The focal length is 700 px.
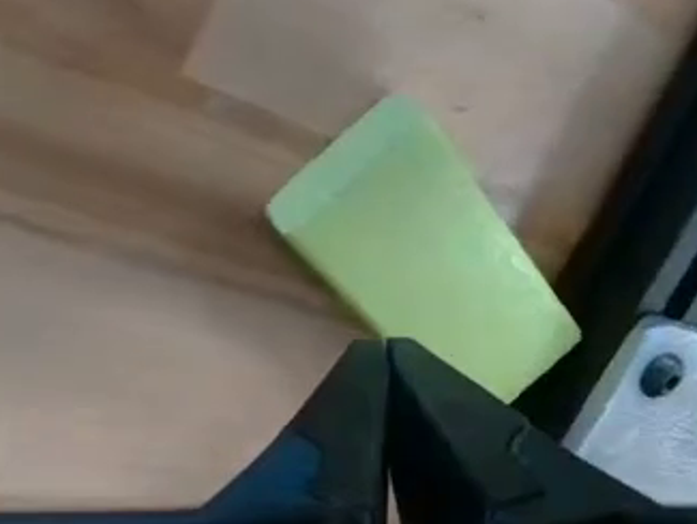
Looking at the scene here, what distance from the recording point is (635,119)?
0.492 ft

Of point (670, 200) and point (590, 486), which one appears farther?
point (670, 200)

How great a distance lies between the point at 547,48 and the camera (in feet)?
0.45

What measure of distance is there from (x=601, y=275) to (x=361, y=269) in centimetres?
6.1

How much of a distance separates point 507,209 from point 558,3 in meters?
0.04

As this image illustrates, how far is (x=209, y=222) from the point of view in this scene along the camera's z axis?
0.13 m

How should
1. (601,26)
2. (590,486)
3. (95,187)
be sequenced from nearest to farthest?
(590,486) → (95,187) → (601,26)

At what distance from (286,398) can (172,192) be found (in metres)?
0.05

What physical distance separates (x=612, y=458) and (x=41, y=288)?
122 mm

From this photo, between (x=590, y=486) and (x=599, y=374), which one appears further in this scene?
(x=599, y=374)

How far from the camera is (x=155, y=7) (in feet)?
0.36

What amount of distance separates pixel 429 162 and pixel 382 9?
28 mm

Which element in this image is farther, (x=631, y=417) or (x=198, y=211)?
(x=631, y=417)

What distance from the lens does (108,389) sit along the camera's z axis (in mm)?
132

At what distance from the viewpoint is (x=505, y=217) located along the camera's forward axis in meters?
0.15

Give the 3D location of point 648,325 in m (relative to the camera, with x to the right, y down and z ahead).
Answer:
(0.061, 0.013, 0.145)

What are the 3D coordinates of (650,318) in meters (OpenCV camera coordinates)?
(0.062, 0.012, 0.146)

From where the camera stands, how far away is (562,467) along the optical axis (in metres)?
0.07

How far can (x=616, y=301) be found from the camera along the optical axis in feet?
0.49

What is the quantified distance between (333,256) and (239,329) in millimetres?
29

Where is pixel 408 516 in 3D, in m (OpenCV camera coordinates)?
(0.008, 0.032, 0.089)

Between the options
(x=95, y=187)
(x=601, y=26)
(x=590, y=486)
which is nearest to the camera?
(x=590, y=486)

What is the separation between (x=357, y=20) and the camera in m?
0.12
